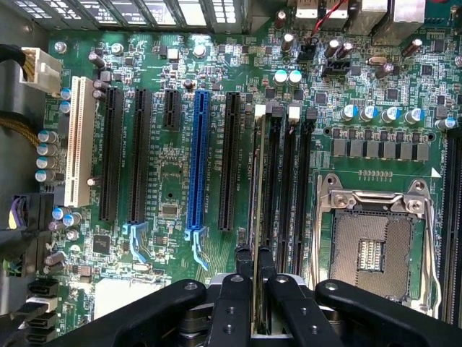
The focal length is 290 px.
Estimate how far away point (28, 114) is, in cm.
19.4
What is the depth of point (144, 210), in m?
0.194
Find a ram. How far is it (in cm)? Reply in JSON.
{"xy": [258, 188], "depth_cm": 17.4}
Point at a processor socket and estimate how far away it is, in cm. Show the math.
Position in the image: (372, 250)
Edge pixels: (311, 240), (433, 248)
Apparent size = √((433 - 311)² + (248 - 240)²) = 122 px
True size ≈ 7.6 cm
Distance from the camera = focal length × true size / apparent size = 290 × 7.6 / 122 = 18.1 cm
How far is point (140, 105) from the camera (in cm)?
18.8
